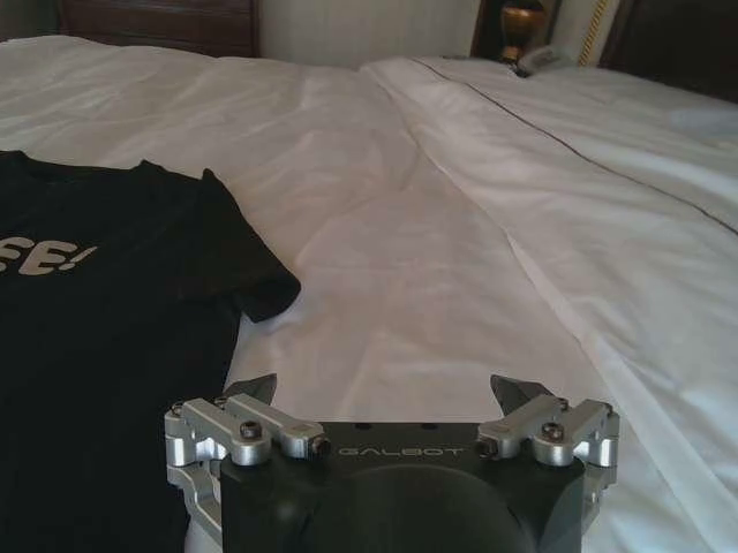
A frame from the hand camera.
* **farther-by the spot at (547, 42) vs the shirt at pixel (104, 311) (metres):** 1.996
* **Euclidean the shirt at pixel (104, 311)–the spot at (20, 267) (metres):** 0.122
* **real distance the spot at (499, 449) to the spot at (436, 136) (metres):** 0.911
* **depth to the spot at (281, 272) (metres):** 0.445
* **the spot at (20, 267) depth (from camera) (metres):** 0.428
